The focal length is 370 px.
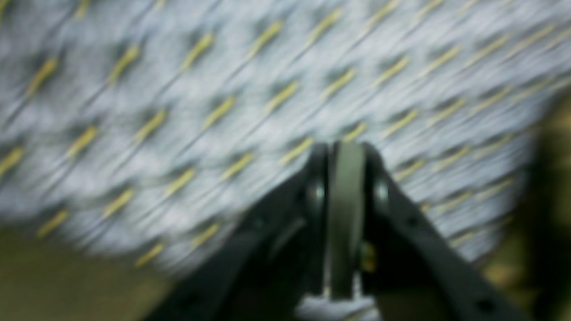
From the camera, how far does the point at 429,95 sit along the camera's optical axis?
0.171 metres

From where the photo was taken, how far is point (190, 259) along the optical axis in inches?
7.01

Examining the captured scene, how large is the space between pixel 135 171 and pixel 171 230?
0.031 m

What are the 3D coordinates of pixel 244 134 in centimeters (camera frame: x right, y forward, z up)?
(-1.7, 16.6, 1.1)

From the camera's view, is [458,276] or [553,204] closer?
[458,276]

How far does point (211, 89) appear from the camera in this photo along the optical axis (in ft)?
0.527

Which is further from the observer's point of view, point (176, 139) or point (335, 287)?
point (176, 139)

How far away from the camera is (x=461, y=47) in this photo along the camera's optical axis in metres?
0.169

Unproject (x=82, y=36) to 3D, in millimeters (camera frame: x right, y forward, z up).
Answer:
(-75, 152, 46)

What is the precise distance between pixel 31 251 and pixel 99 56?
8.9cm

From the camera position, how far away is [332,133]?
16.9 centimetres

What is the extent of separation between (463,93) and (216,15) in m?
0.118

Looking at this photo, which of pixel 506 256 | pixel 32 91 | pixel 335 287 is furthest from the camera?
pixel 506 256

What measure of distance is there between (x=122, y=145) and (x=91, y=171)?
17 mm

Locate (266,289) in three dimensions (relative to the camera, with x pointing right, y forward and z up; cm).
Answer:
(-0.4, 7.6, -2.7)

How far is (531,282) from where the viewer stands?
0.213 metres

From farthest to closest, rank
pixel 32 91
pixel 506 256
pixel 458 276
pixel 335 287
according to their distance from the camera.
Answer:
pixel 506 256 > pixel 32 91 > pixel 335 287 > pixel 458 276

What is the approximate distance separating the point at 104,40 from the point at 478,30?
0.528 feet

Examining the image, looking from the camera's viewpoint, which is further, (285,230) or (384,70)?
(384,70)

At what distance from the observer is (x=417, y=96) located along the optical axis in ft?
0.561

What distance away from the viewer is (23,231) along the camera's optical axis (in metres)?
0.167

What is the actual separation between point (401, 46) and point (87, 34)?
0.417 feet

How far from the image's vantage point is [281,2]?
0.157m
